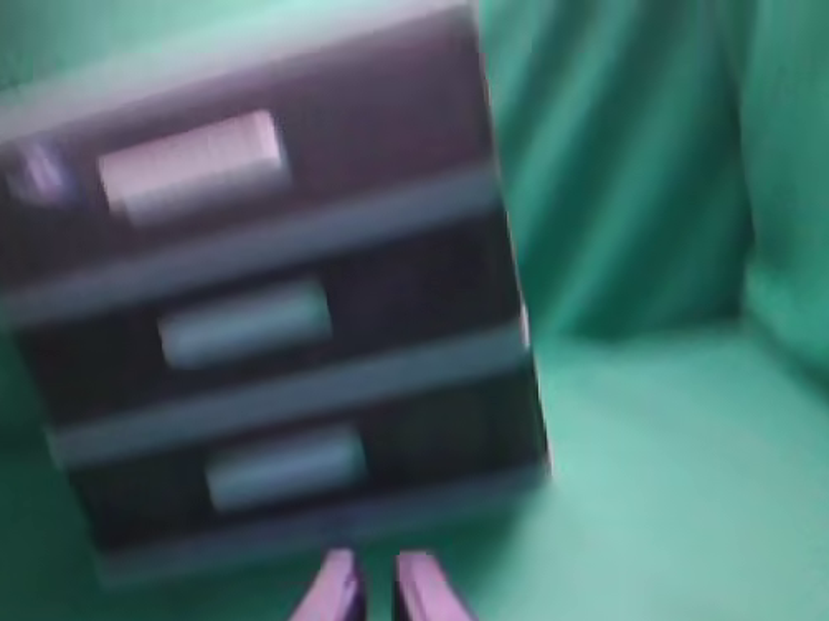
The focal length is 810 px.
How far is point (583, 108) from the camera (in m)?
0.638
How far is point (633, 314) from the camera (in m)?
0.702
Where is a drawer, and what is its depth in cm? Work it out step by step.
Position in the image: (194, 165)
Endpoints: (197, 66), (229, 229)
Size in pixels = √((229 − 197)² + (229 − 66)²) = 166 px
True size ≈ 9.1 cm
Distance from the camera = focal length × true size ÷ size in pixels = 810 × 9.1 ÷ 166 = 44.4 cm
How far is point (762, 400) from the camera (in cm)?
55.0
